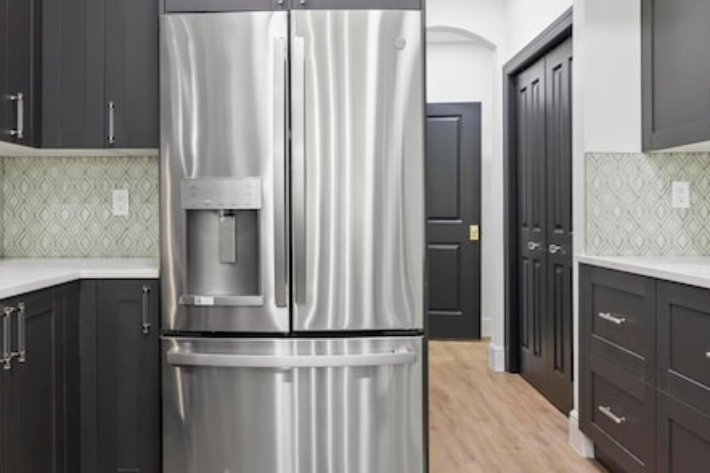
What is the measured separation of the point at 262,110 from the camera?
7.16ft

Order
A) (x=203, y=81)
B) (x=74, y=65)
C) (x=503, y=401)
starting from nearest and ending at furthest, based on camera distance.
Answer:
(x=203, y=81)
(x=74, y=65)
(x=503, y=401)

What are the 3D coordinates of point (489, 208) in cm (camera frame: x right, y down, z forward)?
(119, -26, 562)

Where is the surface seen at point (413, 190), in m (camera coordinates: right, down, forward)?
(0.21, -0.17, 2.23)

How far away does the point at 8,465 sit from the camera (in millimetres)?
1907

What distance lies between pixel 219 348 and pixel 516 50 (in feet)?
10.5

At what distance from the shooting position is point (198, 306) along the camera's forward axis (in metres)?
2.22

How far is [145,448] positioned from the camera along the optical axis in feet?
7.86

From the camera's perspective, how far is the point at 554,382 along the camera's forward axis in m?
3.83

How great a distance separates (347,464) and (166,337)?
2.60 ft

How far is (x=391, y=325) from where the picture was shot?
225 centimetres

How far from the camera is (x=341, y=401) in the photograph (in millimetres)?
2242

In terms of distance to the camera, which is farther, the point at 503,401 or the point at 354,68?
the point at 503,401

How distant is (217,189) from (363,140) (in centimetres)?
55

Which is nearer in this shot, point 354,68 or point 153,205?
point 354,68

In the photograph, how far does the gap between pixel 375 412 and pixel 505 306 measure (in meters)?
2.56

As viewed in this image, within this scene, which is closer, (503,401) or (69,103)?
(69,103)

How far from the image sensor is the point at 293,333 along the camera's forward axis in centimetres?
223

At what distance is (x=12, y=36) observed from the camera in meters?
2.31

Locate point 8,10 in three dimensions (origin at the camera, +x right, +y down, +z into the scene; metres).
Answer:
(-1.33, -0.86, 2.27)

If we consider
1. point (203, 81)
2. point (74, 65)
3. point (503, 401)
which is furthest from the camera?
point (503, 401)

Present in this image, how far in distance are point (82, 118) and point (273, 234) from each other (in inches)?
43.0

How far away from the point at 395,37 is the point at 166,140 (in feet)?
2.96
